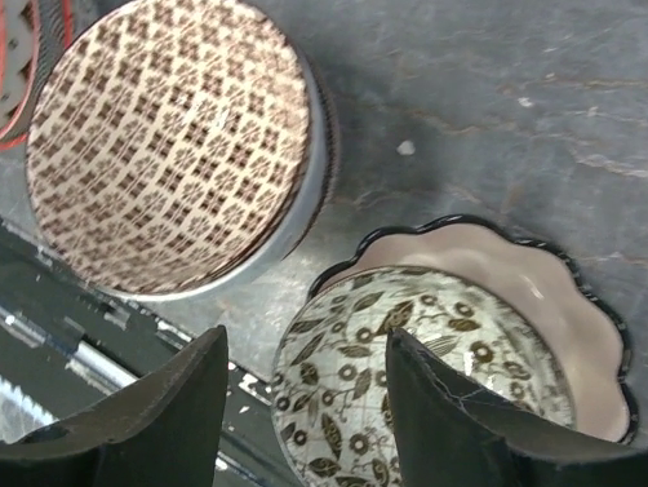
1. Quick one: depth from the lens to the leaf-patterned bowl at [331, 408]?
23.9 cm
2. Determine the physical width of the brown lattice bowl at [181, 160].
11.3 cm
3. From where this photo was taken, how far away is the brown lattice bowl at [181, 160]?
23.1 cm
